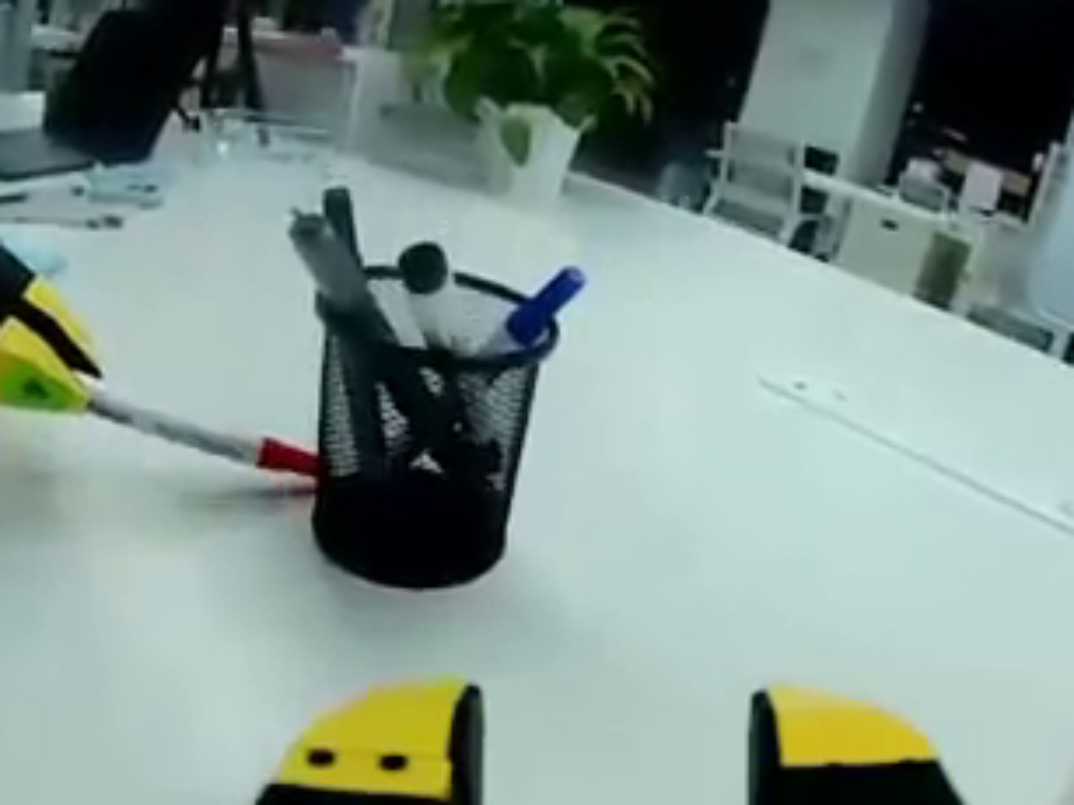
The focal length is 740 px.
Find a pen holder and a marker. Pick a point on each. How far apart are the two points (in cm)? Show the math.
Pen holder: at (425, 425), depth ≈ 23.4 cm
Marker: at (533, 320), depth ≈ 26.2 cm
Offset across the image ≈ 4.8 cm
Depth offset = 26.2 − 23.4 = 2.8 cm
Distance = √(offset across the image² + depth offset²) = √(4.8² + 2.8²) = 5.6 cm
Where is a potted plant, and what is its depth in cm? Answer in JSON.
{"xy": [533, 71], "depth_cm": 93.4}
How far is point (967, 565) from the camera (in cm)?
36.2
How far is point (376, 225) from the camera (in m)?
0.73
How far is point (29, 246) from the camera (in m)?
0.44
